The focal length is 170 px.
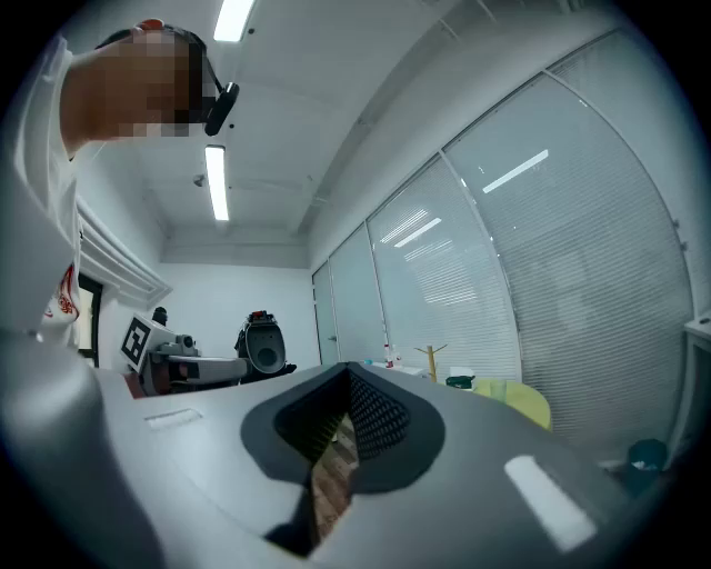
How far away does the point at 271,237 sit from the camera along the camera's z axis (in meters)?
3.429

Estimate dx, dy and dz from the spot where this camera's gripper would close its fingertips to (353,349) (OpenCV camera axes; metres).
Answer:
(0.017, 0.849, 1.982)

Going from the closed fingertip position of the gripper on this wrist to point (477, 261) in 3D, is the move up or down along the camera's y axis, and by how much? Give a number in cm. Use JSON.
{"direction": "up", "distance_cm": 17.2}

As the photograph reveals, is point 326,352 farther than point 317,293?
No

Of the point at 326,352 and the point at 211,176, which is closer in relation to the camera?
the point at 211,176

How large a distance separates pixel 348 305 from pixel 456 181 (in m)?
1.821

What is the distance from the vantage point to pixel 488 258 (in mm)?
862

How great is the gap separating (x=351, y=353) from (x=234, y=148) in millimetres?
3210

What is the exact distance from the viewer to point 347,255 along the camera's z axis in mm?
2315

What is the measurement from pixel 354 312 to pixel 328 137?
92.45 inches

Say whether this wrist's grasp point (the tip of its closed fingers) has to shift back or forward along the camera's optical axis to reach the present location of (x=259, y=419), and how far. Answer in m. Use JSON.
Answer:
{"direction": "back", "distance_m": 0.060}

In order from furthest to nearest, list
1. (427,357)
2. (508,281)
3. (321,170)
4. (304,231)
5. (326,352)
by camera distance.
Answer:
(304,231), (326,352), (321,170), (427,357), (508,281)

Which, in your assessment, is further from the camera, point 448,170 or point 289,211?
point 289,211

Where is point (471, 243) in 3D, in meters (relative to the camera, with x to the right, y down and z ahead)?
(0.777, -0.239, 0.954)

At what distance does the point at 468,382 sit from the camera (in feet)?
2.378

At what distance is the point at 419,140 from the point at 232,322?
12.251 feet

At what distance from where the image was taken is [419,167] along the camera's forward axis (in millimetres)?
1240

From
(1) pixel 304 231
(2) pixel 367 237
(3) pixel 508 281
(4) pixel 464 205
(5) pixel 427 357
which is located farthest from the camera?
(1) pixel 304 231

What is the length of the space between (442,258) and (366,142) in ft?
6.425

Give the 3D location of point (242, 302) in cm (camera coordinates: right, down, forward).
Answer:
(-205.9, 42.1, 279.0)

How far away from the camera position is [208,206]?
7.612 ft

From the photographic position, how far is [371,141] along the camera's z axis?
1816mm

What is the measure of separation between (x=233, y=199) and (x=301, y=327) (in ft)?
8.841

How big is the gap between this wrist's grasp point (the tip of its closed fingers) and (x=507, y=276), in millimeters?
1108

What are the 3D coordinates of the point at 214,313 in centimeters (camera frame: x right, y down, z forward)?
(-249.4, 60.8, 249.8)

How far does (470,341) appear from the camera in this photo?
93.7 cm

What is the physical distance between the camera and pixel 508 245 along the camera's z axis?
751 mm
